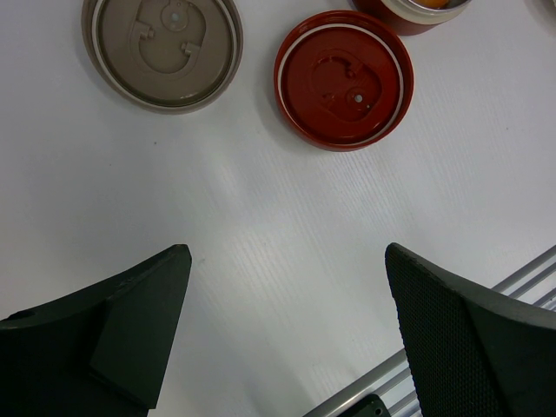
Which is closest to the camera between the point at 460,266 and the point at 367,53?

The point at 367,53

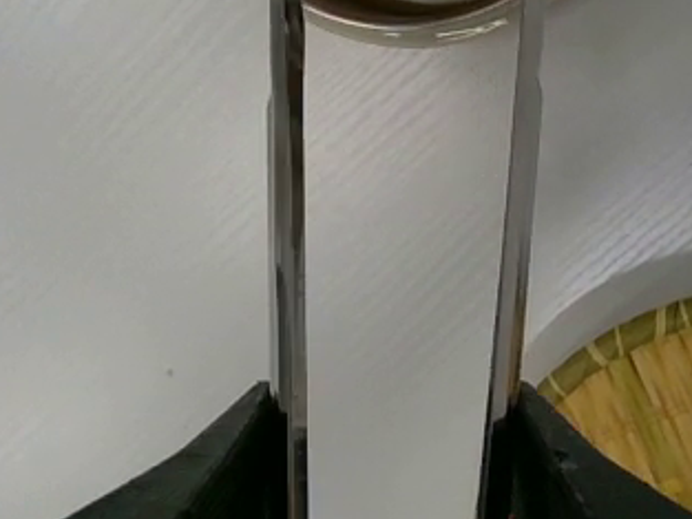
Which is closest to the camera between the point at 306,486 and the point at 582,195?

The point at 582,195

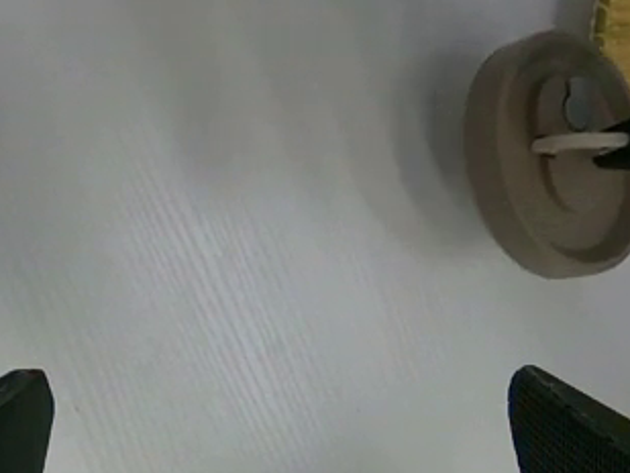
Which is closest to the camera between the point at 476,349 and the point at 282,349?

The point at 282,349

